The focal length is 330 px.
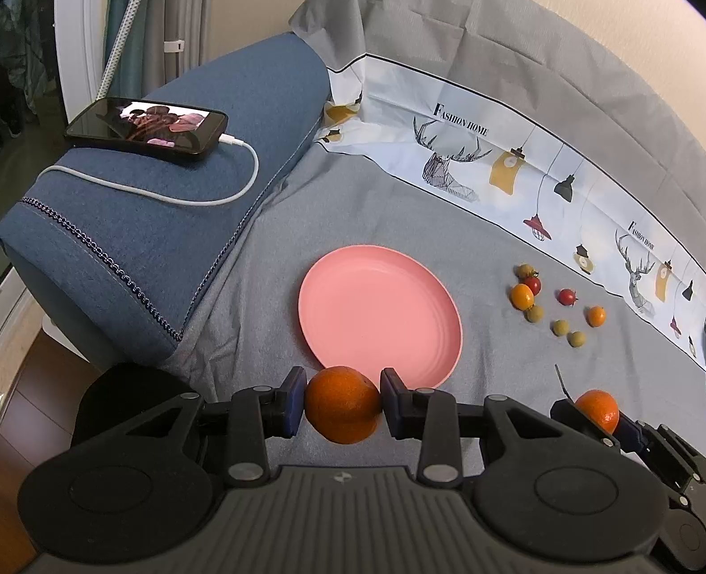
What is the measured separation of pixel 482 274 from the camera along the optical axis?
0.490 metres

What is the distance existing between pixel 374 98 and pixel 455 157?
0.684ft

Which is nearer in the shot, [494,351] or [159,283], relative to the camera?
[159,283]

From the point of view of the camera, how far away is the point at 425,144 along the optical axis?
634 millimetres

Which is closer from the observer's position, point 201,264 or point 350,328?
point 201,264

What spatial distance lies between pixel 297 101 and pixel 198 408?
17.95 inches

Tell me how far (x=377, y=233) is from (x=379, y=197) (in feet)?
0.257

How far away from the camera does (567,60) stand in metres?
0.455

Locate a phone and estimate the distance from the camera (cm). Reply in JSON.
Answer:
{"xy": [147, 126], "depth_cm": 22.9}

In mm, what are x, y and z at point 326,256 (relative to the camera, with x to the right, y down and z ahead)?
(-31, -35, 384)

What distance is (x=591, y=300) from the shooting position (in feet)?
1.771

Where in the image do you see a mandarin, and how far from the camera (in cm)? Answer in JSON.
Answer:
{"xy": [343, 405], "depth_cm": 12.4}

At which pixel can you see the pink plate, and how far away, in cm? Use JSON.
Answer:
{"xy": [381, 309], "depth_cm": 39.3}

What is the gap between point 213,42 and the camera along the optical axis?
736 millimetres

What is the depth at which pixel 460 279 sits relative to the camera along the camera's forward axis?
468 mm

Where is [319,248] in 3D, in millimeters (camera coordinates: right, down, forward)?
(-42, -50, 420)

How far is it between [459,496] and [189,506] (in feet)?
0.165

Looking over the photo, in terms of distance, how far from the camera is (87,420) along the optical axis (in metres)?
0.187

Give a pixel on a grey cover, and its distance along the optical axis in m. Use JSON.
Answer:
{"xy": [443, 211], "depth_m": 0.552}

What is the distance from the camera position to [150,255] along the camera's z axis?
213 mm

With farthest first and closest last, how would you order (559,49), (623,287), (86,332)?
(623,287), (559,49), (86,332)

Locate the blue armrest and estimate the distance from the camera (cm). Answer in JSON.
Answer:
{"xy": [176, 211], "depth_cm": 23.3}
